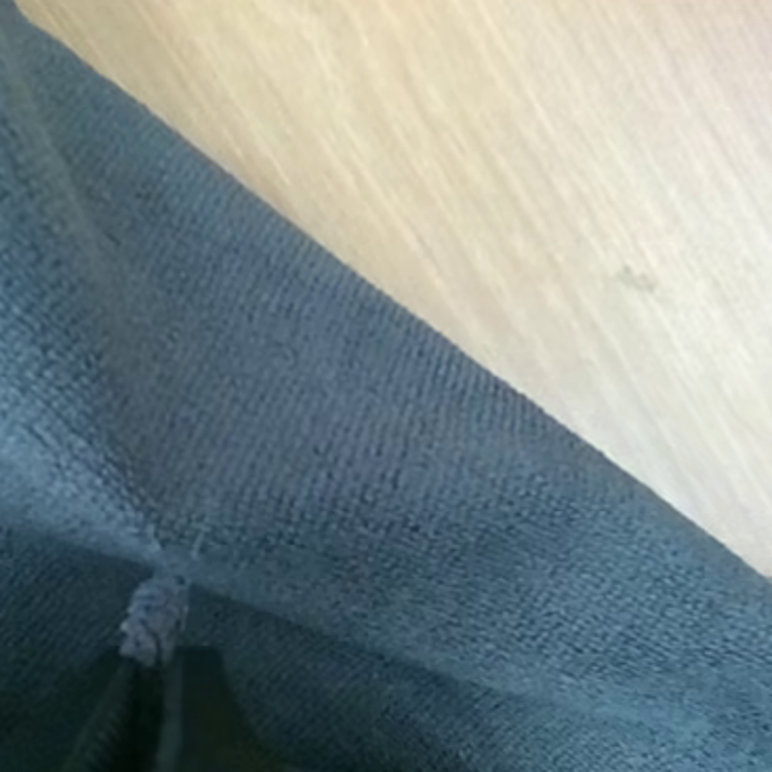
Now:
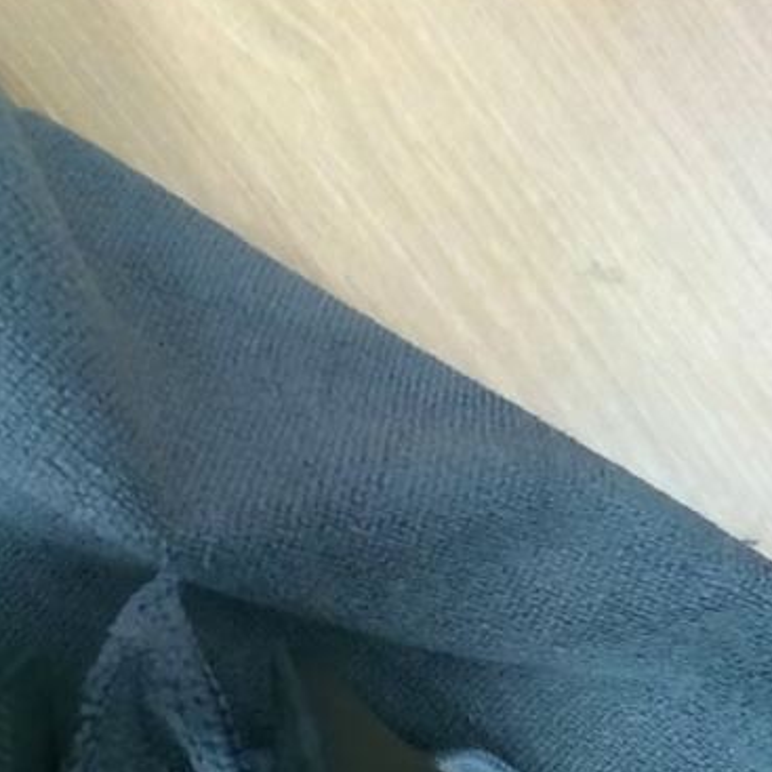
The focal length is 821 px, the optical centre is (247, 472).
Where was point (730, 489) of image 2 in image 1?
[752, 521]
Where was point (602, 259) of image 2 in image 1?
[634, 264]
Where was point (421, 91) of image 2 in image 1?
[447, 60]
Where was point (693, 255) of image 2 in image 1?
[732, 265]
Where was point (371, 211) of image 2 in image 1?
[383, 194]
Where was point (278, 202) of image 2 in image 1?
[279, 178]
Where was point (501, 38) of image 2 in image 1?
[540, 6]
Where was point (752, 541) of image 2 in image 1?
out of view
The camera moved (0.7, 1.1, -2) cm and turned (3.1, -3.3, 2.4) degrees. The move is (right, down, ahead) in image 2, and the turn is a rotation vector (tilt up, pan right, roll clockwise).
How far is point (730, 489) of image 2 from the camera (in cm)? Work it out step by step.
Match in image 1: (752, 521)
Lens distortion: small
Corrected for the turn = (752, 521) rotated by (-3.1, 3.3, -2.4) degrees = (825, 545)
Disparity in x = 825 - 730 = 95 px
Pixels from centre = 825 - 247 = 578 px
Depth = (focal length · move right - pixels from centre · move ahead) / disparity = (821 · 0.7 - 578 · (-2)) / 95 = (574.7 - (-1156)) / 95 = 1730.7 / 95 = 18.2 cm
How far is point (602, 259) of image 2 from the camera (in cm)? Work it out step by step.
Match in image 1: (634, 264)
Lens distortion: small
Corrected for the turn = (634, 264) rotated by (-3.1, 3.3, -2.4) degrees = (680, 288)
Disparity in x = 680 - 602 = 78 px
Pixels from centre = 680 - 247 = 433 px
Depth = (focal length · move right - pixels from centre · move ahead) / disparity = (821 · 0.7 - 433 · (-2)) / 78 = (574.7 - (-866)) / 78 = 1440.7 / 78 = 18.5 cm
